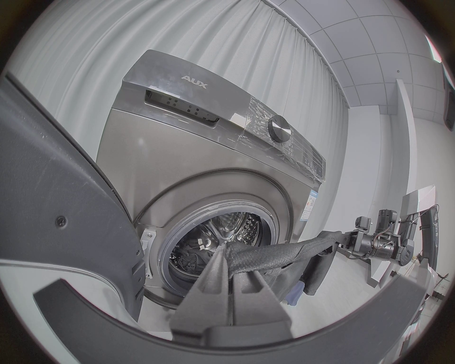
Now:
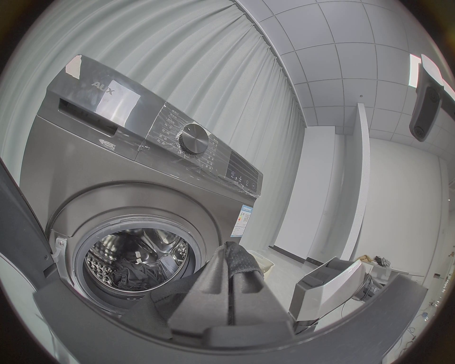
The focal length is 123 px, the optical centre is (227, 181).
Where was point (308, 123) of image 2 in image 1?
[351, 104]
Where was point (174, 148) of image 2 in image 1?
[265, 137]
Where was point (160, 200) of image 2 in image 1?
[251, 185]
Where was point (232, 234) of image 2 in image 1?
[301, 218]
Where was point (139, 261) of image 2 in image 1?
[202, 247]
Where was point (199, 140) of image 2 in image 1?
[284, 129]
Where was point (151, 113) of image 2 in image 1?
[243, 106]
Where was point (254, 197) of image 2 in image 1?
[320, 182]
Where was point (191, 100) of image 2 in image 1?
hidden
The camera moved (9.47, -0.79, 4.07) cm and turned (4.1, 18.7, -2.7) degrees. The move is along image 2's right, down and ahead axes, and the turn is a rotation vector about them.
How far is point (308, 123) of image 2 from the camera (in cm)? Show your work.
Same point in image 1: (351, 104)
Lens distortion: too large to triangulate
Depth by eye ≈ 251.1 cm
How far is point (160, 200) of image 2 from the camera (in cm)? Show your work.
Same point in image 1: (251, 185)
Lens distortion: too large to triangulate
Depth by eye ≈ 22.0 cm
